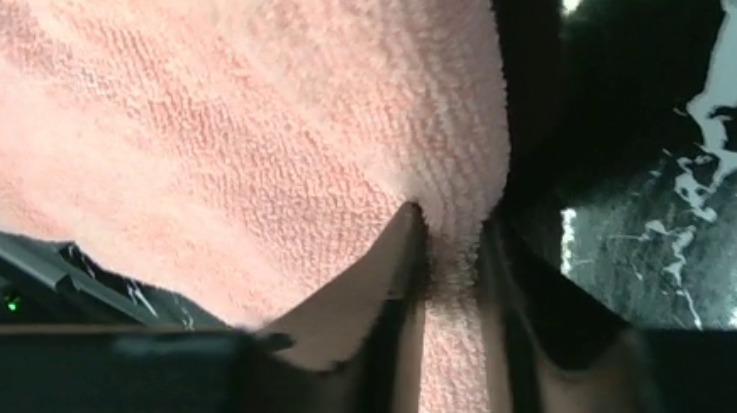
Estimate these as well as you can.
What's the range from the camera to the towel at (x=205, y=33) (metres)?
Depth: 0.138 m.

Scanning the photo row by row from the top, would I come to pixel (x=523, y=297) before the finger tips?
No.

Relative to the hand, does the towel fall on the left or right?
It's left for the towel.

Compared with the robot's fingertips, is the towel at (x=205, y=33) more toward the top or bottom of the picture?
The towel at (x=205, y=33) is nearer the top of the picture than the robot's fingertips.

